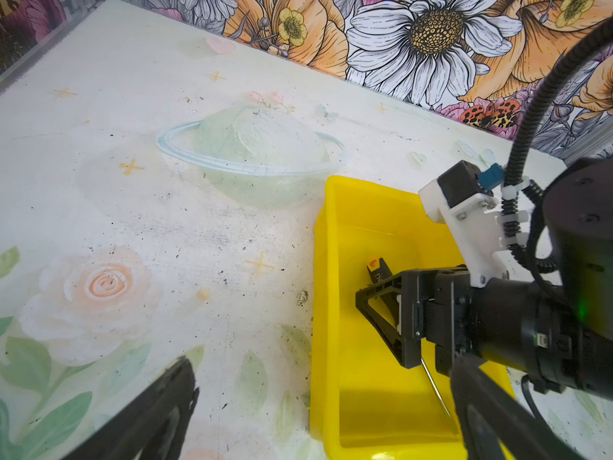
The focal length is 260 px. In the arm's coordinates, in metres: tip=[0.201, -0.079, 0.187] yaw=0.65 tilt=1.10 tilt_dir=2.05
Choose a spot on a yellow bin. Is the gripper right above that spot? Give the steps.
Yellow bin: at (379, 420)
Where the gripper would land: (259, 405)
Error right in the picture ≈ 0.115 m
Error up in the picture ≈ -0.011 m
Picture right, in the arm's axes = (cos(yaw), sin(yaw)) = (cos(0.65), sin(0.65)) = (0.796, 0.605)
Picture up, in the arm's axes = (-sin(yaw), cos(yaw)) = (-0.605, 0.796)
Move = error right * picture right + error up * picture up = 0.115 * (0.796, 0.605) + (-0.011) * (-0.605, 0.796) = (0.098, 0.061) m
New position = tip + move = (0.201, -0.079) + (0.098, 0.061) = (0.299, -0.018) m
Length of the move = sqrt(0.098^2 + 0.061^2) = 0.115 m
Lined up (within 0.02 m)? 0.115 >= 0.02, so no
